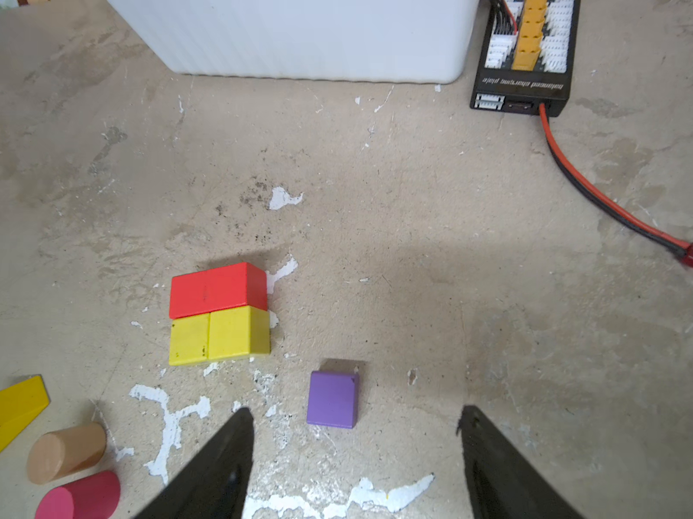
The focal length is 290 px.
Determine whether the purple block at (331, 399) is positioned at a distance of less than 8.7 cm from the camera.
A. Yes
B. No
B.
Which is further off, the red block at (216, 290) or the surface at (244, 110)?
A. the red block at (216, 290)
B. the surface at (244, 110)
B.
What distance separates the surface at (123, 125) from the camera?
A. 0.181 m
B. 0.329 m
B.
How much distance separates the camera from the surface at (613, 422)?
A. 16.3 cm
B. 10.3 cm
A.
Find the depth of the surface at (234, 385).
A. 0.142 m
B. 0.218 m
B.
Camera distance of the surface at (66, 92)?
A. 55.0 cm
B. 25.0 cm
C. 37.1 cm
C.
